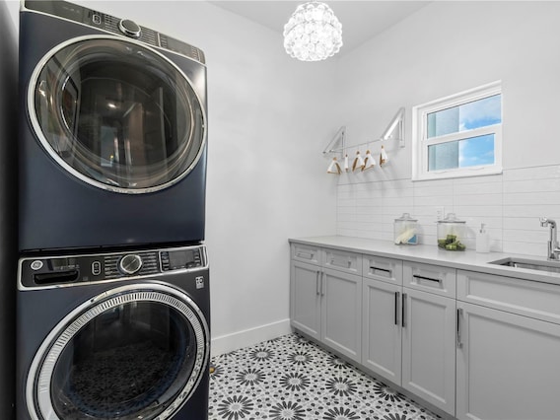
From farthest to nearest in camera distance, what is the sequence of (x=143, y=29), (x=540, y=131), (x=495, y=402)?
(x=540, y=131), (x=495, y=402), (x=143, y=29)

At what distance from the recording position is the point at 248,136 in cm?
256

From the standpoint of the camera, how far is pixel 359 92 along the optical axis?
9.63ft

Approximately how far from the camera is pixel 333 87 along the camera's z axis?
10.4ft

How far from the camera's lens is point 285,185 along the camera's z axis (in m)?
2.78

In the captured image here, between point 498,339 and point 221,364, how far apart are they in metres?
1.80

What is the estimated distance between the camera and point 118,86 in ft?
3.63

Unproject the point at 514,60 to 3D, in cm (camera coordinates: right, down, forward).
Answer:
(152, -97, 188)

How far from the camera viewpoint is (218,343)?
7.76ft

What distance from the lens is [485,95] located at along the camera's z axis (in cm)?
210

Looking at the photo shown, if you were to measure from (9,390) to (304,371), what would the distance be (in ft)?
5.33

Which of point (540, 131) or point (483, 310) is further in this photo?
point (540, 131)

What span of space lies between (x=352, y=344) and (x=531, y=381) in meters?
1.05

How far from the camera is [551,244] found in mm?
1617

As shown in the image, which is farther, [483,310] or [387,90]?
[387,90]

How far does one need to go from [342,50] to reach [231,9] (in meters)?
1.20

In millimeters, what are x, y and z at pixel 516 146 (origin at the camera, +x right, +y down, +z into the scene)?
(1526, -410, 1867)

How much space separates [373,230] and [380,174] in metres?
0.53

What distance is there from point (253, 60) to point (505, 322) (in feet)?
8.49

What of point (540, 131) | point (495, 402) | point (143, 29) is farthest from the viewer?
point (540, 131)

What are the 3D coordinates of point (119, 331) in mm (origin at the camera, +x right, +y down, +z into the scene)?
(-576, 439, 1077)

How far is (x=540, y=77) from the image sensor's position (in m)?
1.76

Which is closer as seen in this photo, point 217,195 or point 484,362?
point 484,362
